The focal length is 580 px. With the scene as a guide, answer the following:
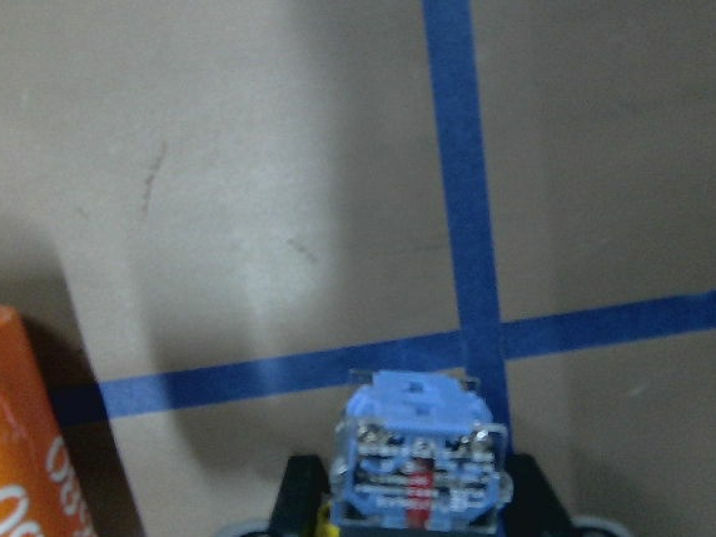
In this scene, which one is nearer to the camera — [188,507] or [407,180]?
[407,180]

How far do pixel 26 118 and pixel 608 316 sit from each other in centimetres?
14.6

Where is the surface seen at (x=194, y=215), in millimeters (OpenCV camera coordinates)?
(-39, -13, 139)

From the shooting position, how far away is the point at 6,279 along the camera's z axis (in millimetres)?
143

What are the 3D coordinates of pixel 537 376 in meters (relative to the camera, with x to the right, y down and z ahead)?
(0.046, 0.027, 0.147)

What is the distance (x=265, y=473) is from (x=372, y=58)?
0.355ft

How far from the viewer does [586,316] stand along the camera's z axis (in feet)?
0.467

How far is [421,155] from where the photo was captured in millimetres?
134

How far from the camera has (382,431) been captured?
12.3 centimetres

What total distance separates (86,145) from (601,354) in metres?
0.134

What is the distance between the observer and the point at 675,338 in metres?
0.143

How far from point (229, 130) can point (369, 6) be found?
0.042 m

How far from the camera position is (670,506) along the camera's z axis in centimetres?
15.5

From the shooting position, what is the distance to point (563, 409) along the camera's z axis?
149 millimetres

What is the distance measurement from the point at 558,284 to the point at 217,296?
0.275 ft

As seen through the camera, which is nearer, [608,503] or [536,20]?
[536,20]

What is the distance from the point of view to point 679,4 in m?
0.125

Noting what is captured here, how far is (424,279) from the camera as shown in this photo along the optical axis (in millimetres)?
141

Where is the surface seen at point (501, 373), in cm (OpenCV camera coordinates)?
(3.6, 2.7, 14.6)

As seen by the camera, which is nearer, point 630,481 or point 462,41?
point 462,41

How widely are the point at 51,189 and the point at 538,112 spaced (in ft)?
0.377
